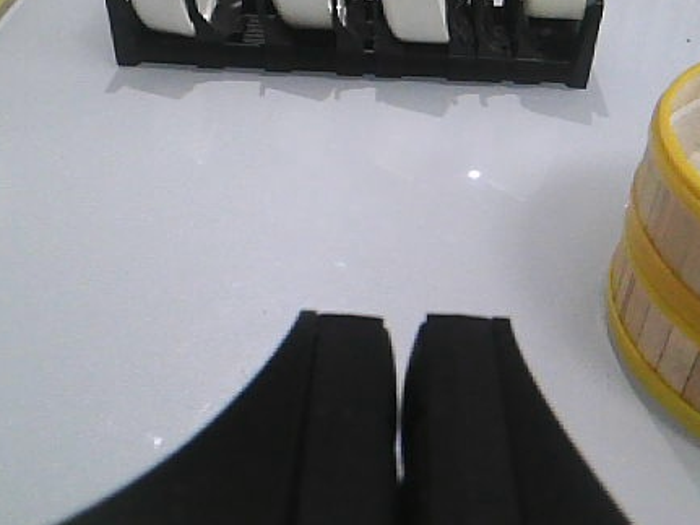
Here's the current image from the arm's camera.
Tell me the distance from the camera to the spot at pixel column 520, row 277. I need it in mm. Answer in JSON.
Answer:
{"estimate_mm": 496}
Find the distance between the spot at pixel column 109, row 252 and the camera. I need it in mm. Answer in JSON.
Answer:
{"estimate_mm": 509}
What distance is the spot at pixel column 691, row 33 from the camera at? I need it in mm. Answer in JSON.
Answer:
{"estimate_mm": 746}
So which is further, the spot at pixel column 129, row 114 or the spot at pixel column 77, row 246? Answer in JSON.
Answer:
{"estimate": "spot at pixel column 129, row 114"}
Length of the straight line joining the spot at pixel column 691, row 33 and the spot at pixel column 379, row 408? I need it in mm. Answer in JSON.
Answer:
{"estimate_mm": 768}
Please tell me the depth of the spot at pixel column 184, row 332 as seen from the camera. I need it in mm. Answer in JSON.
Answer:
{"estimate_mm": 461}
